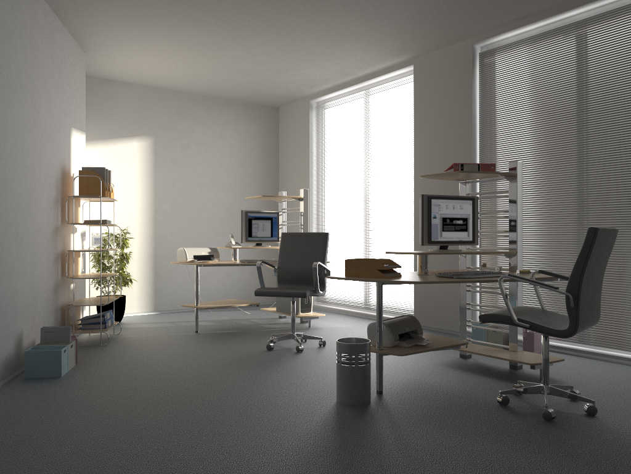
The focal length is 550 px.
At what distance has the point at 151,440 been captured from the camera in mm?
2671

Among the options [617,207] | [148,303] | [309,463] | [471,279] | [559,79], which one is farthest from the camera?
[148,303]

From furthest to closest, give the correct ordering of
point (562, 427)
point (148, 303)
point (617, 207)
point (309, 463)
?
point (148, 303) > point (617, 207) > point (562, 427) > point (309, 463)

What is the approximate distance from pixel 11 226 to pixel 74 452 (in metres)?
2.02

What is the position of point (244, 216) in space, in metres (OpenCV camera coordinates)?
(-0.81, -0.23, 6.21)

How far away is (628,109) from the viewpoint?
4343 millimetres

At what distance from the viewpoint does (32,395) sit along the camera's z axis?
11.3 ft

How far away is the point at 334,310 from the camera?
7.27 metres

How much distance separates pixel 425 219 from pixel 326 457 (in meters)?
2.04

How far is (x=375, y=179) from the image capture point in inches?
271

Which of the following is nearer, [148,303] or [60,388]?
[60,388]

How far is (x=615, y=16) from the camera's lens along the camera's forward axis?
442cm

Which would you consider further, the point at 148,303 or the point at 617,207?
the point at 148,303

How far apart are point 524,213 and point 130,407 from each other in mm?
3758

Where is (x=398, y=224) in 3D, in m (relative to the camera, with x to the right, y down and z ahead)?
(0.98, -0.14, 6.38)

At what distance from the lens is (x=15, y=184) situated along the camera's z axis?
397 centimetres

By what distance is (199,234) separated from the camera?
760cm

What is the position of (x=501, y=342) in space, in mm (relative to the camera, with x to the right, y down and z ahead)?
(1629, 921, 4792)

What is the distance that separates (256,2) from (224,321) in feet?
11.8

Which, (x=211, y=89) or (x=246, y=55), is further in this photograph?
(x=211, y=89)

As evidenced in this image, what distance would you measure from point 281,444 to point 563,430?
1453 millimetres

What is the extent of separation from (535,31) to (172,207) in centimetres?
483

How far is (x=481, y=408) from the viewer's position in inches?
125
